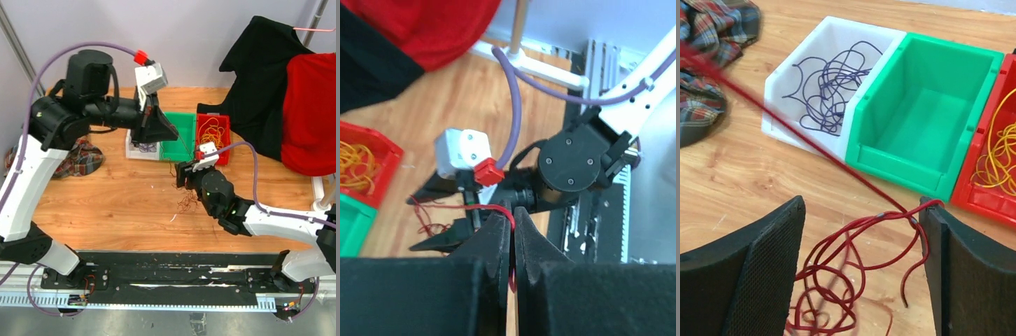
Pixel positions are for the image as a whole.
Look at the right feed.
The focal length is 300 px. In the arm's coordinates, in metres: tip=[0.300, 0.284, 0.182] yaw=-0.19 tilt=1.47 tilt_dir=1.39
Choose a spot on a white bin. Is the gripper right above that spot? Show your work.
White bin: at (860, 25)
Where the gripper would land: (884, 288)
Offset right in the image ≈ -0.022 m
Offset up in the image ≈ 0.308 m
Image right, in the arm's axes = (cos(yaw), sin(yaw)) = (cos(-0.19), sin(-0.19)) = (0.982, -0.189)
Image up, in the arm's axes = (-sin(yaw), cos(yaw)) = (0.189, 0.982)
Move = offset right · image right + offset up · image up = -0.022 · (0.982, -0.189) + 0.308 · (0.189, 0.982) = (0.037, 0.307) m
Goal = tip + move = (0.300, 0.284) + (0.037, 0.307) = (0.337, 0.591) m
Length of the move = √(0.037² + 0.307²) = 0.309 m
Lined up (within 0.02 m)? 0.309 ≥ 0.02, so no
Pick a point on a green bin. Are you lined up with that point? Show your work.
Green bin: at (895, 172)
Where the gripper would land: (884, 288)
Offset right in the image ≈ 0.016 m
Offset up in the image ≈ 0.105 m
Image right, in the arm's axes = (cos(yaw), sin(yaw)) = (cos(-0.19), sin(-0.19)) = (0.982, -0.189)
Image up, in the arm's axes = (-sin(yaw), cos(yaw)) = (0.189, 0.982)
Move = offset right · image right + offset up · image up = 0.016 · (0.982, -0.189) + 0.105 · (0.189, 0.982) = (0.036, 0.100) m
Goal = tip + move = (0.300, 0.284) + (0.036, 0.100) = (0.336, 0.384) m
Length of the move = √(0.036² + 0.100²) = 0.106 m
Lined up (within 0.02 m)? 0.106 ≥ 0.02, so no
